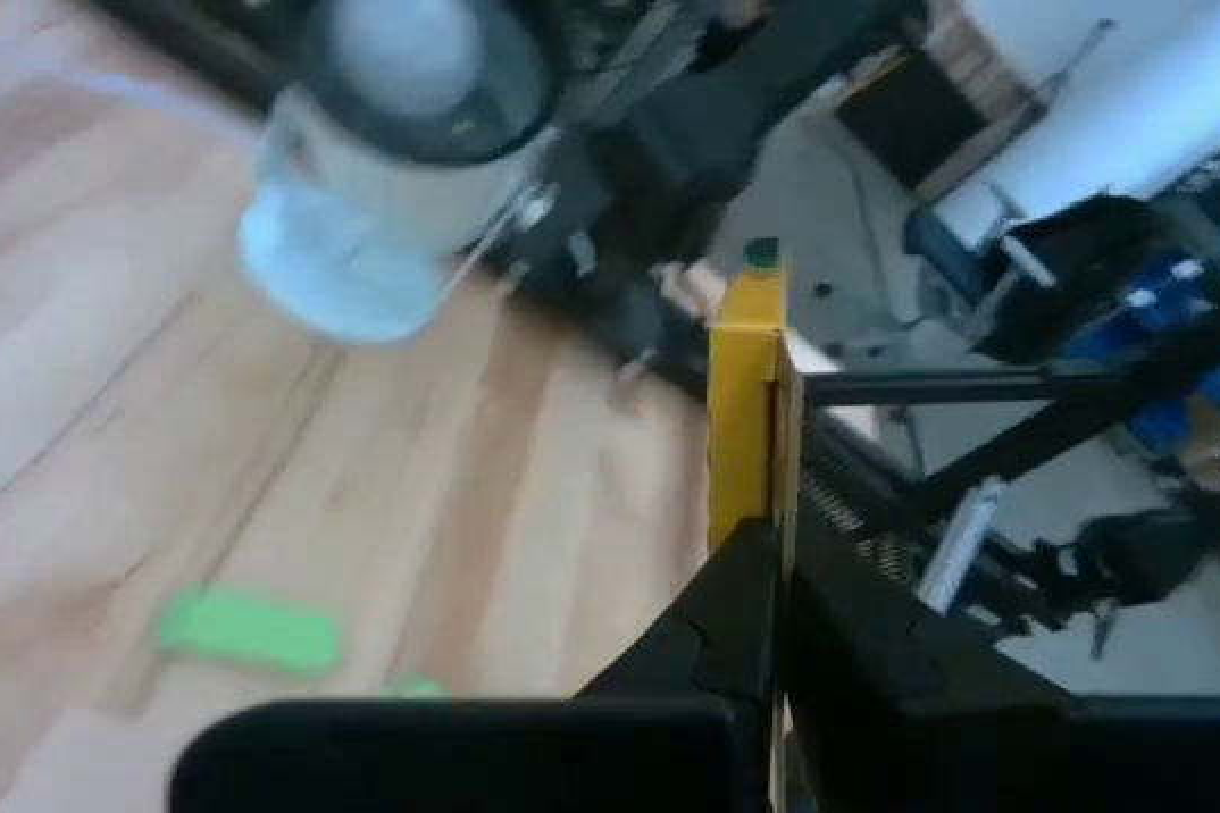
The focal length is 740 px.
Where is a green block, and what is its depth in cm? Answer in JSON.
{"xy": [230, 625], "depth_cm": 28.2}
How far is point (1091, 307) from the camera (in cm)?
254.2
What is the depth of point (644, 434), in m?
0.516
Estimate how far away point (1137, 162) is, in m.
3.857
